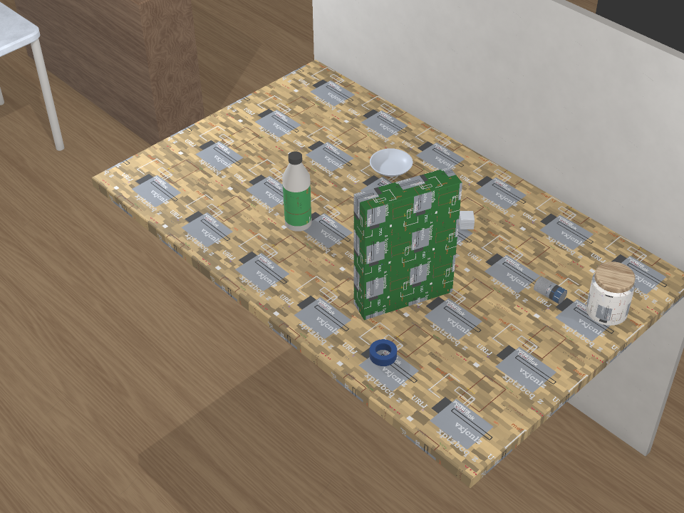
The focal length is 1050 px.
What depth does the camera see the block near (467, 220) at, in cm? Number only.
=> 233
Now find how far the block near (467, 220) is from the bowl near (391, 162). [cm] Number only.
=> 29
Which one is closer to the lens, the bowl near (391, 162) or the jar near (610, 293), in this image?
=> jar
Can you tell how far pixel (664, 87) is from the camera, in cm? Number only.
=> 205
Has pixel (454, 132) got more than 360 centimeters of space between it and the camera?
=> No
Tell me how far into the scene pixel (627, 355) sits, measured from the camera. [cm] Number only.
=> 252
Give me the range from the camera to pixel (199, 154). [cm] Number only.
=> 255
Is pixel (457, 446) more in the foreground than pixel (583, 258)?
=> Yes
